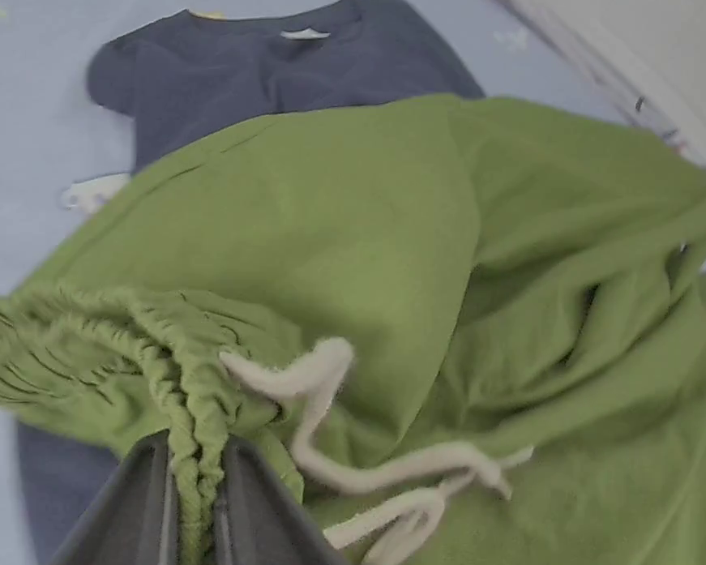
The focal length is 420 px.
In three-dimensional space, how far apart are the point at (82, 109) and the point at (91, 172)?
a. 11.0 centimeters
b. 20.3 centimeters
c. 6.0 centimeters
c. 6.0 centimeters
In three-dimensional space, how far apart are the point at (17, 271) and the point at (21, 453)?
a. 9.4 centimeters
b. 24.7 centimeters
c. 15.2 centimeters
a. 9.4 centimeters
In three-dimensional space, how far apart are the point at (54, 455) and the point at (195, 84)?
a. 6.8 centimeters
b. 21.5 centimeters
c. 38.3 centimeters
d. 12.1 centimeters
b. 21.5 centimeters
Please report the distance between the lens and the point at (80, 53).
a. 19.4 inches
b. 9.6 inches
b. 9.6 inches
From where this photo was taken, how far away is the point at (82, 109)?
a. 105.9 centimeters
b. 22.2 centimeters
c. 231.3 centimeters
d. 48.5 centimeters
b. 22.2 centimeters
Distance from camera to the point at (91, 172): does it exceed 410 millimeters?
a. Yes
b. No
b. No
